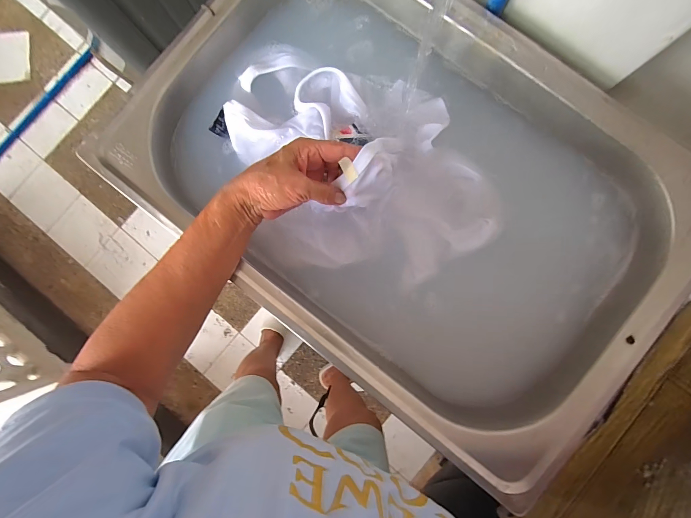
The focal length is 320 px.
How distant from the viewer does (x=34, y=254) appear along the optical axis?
4.021 feet

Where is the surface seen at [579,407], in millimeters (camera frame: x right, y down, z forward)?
(238, 151, 327)

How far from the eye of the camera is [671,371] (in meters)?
0.33

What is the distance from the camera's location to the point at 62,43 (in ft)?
4.35

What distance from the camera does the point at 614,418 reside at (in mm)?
325

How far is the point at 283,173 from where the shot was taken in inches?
11.95

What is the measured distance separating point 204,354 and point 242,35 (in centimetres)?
105.3

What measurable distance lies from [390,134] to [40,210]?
1495 millimetres

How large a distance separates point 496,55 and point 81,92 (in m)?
1.59

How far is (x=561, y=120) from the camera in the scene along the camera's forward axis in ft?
1.23

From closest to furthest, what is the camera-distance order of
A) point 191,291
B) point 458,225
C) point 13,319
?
point 191,291 → point 458,225 → point 13,319

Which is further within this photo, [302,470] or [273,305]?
[273,305]

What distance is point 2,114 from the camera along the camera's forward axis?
4.163 feet

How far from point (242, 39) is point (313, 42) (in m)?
0.09

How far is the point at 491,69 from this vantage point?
37.1 centimetres

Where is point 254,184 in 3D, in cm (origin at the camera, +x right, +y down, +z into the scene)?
(-8.5, -7.0, 30.0)

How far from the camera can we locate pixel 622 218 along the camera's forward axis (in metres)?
0.38

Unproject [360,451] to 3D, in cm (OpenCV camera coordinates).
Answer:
(2.6, 34.4, 57.4)

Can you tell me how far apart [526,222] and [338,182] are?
0.24 m

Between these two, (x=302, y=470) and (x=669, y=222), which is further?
(x=669, y=222)

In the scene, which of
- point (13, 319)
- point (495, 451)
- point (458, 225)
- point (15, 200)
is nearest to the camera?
point (495, 451)

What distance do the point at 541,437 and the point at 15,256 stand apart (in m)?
1.70

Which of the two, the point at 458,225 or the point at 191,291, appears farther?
the point at 458,225
